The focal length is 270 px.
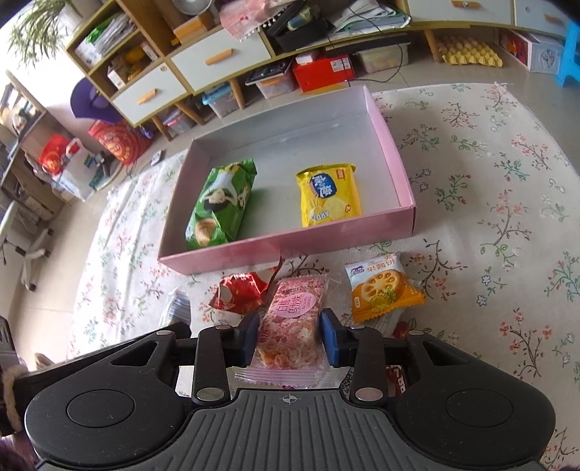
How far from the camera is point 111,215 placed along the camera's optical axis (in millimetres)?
446

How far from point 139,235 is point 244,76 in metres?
0.922

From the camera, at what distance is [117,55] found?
2.636ft

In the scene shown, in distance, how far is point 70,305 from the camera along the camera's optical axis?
3.336 ft

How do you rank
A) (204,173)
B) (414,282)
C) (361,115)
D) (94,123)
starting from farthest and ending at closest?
(94,123)
(204,173)
(361,115)
(414,282)

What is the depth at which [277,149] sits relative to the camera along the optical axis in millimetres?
335

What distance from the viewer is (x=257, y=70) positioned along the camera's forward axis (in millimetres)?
912

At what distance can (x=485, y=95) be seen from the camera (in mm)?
258

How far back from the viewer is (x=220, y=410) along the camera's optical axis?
50mm

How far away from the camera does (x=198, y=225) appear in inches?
10.30

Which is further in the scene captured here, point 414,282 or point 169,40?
point 169,40

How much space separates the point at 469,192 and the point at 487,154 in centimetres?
6.6

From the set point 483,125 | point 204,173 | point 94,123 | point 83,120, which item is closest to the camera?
point 483,125

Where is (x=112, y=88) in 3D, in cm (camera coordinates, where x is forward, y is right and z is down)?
(88.7, -83.1, -75.0)

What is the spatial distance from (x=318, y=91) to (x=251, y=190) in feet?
2.757

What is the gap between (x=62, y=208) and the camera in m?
1.711

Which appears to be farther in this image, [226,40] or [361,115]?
[226,40]

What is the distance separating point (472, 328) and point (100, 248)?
55.3 cm

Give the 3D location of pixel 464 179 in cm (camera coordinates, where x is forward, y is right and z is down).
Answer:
(22.4, 17.4, -7.0)

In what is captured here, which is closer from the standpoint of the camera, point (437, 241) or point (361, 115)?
point (437, 241)

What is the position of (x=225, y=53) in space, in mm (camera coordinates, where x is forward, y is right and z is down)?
(795, -243, -733)

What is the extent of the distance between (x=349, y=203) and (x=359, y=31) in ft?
2.839

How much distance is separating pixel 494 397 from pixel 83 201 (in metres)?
2.126
